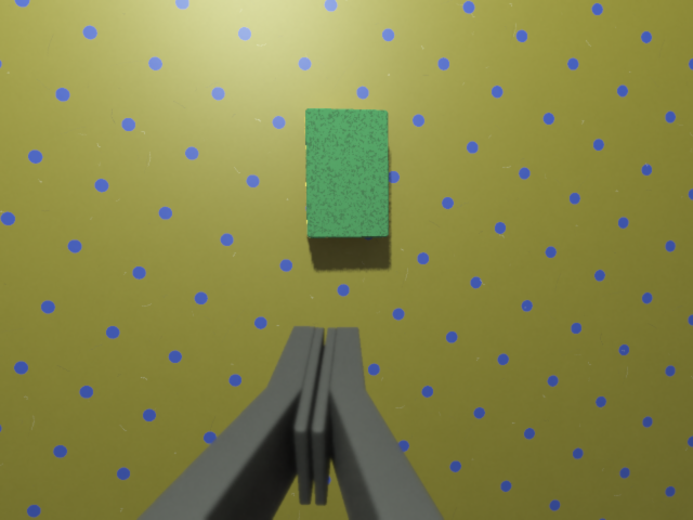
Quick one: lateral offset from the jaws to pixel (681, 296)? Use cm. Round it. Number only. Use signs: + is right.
+31
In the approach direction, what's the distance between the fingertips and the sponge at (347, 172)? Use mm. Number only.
228
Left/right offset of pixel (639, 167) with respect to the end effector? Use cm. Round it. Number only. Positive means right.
+26
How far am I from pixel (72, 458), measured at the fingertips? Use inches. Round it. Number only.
14
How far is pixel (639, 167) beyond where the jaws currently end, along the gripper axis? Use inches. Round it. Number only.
12
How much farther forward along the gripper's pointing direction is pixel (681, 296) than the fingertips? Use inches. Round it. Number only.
11
